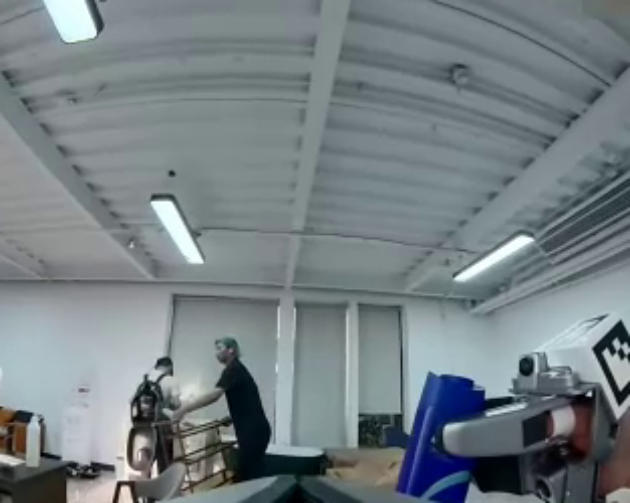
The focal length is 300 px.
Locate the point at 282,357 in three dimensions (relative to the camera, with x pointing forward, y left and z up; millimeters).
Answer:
(4057, 445, -1468)

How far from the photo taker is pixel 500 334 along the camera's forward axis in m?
4.405

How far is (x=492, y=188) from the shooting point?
8.371ft

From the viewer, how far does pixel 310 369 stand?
4093 millimetres

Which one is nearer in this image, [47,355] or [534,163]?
[534,163]

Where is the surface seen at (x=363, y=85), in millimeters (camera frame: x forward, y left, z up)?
(1786, -287, 987)

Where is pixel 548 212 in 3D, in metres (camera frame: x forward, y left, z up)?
(2.748, -2.307, 0.501)

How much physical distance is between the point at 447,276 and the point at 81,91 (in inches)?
174.40

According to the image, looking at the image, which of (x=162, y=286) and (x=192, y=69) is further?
(x=162, y=286)

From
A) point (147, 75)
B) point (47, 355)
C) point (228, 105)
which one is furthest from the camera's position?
point (47, 355)

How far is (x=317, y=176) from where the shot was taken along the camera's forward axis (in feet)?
8.353

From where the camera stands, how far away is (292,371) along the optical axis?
4.012m

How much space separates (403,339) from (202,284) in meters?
3.122

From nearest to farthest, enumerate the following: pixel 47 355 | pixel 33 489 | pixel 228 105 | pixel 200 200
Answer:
pixel 33 489
pixel 228 105
pixel 200 200
pixel 47 355

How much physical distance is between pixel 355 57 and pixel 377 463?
325.3cm

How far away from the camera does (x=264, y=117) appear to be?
1.996m

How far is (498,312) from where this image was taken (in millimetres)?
4550

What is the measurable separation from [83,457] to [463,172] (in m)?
5.315

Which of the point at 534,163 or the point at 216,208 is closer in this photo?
the point at 534,163

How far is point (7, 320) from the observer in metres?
3.464

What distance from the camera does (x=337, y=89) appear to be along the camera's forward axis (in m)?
1.817

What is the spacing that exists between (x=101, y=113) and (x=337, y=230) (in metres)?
2.339

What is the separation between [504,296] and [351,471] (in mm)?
3121
